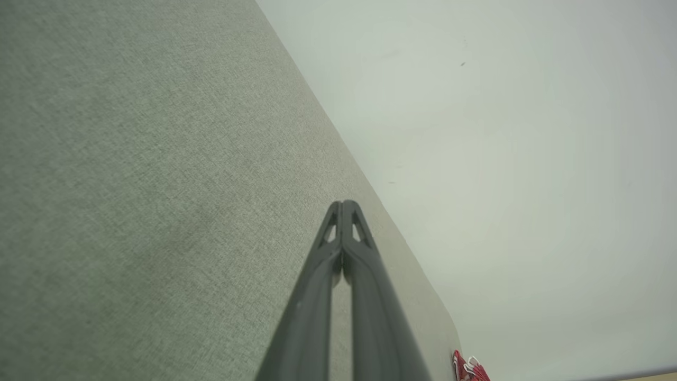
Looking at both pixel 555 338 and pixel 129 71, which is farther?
pixel 555 338

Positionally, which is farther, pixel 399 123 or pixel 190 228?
pixel 399 123

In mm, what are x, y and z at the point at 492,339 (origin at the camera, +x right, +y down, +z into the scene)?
(580, 527, 942)

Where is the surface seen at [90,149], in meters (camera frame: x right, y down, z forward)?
(-0.131, -0.027, 0.128)

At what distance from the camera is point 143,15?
0.186m

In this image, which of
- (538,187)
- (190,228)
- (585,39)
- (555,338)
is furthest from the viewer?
(555,338)

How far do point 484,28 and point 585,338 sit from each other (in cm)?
112.1

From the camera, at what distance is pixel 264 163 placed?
24.7 centimetres

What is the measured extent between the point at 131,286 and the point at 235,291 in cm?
6.0

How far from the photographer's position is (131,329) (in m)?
0.121

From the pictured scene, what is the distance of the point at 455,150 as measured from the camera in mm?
596

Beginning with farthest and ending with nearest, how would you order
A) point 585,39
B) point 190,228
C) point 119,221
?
point 585,39, point 190,228, point 119,221

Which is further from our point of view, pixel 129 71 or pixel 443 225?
pixel 443 225

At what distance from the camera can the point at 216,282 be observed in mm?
163

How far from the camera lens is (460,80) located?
1.710ft

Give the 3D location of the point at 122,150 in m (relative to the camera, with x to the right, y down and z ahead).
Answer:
(-0.124, -0.029, 0.142)

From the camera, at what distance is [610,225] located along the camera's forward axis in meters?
0.637

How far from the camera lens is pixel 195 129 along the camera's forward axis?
0.189m

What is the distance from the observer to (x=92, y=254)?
0.117 m

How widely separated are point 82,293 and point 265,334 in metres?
0.109

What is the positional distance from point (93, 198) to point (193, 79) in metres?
0.130

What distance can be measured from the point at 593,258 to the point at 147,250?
1.015 metres

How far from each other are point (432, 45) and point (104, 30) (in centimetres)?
51.6
